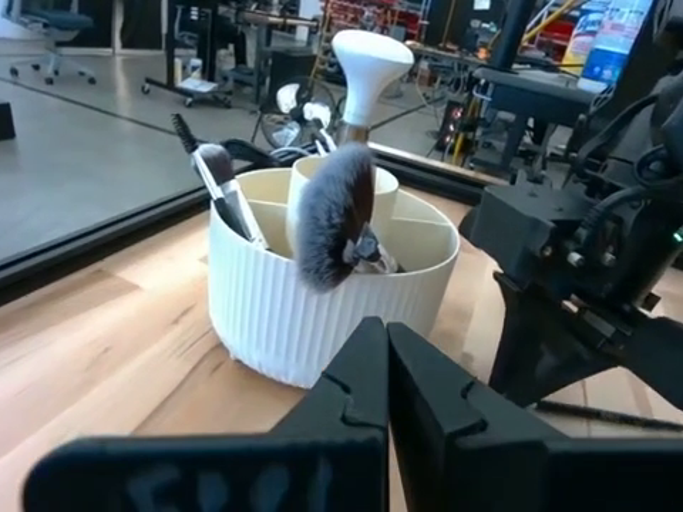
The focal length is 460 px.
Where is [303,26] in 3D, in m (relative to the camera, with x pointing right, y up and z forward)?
(-0.355, 2.173, 4.362)

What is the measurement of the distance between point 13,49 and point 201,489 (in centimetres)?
559.1

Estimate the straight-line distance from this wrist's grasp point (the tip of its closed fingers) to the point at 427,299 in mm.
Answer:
131

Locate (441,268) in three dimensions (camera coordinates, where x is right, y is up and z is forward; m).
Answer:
(0.051, -0.006, 0.235)

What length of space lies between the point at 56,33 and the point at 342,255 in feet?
16.948

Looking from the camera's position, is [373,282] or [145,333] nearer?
[373,282]

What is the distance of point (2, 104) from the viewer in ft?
8.708

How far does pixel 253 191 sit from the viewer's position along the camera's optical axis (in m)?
0.311

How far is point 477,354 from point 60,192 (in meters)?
2.458

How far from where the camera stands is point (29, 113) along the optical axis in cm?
313.9

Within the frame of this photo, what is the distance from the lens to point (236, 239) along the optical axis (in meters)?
0.230

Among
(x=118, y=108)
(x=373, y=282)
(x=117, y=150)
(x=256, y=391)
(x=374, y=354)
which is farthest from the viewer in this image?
(x=118, y=108)

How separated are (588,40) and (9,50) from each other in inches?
197.94

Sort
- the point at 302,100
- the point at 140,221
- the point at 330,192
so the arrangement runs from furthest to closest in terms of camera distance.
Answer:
the point at 302,100, the point at 140,221, the point at 330,192

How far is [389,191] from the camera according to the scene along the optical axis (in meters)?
0.259

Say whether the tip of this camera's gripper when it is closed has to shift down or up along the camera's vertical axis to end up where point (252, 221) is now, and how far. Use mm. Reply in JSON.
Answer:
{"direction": "up", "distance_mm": 39}

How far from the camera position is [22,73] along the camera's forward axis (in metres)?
3.908

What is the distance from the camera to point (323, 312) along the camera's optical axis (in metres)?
0.218

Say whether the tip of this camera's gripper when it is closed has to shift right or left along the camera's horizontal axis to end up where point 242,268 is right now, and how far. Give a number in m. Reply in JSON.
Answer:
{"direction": "left", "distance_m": 0.061}

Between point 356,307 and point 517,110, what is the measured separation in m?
0.783

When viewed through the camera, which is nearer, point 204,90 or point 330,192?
point 330,192

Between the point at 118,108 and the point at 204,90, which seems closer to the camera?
the point at 118,108

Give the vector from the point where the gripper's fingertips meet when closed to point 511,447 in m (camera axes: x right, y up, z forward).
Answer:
(0.005, 0.001, -0.065)

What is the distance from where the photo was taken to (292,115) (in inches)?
124.56

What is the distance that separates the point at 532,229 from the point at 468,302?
193 millimetres

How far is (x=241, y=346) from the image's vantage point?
0.823ft

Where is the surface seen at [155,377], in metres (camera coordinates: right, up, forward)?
(-0.103, -0.068, 0.256)
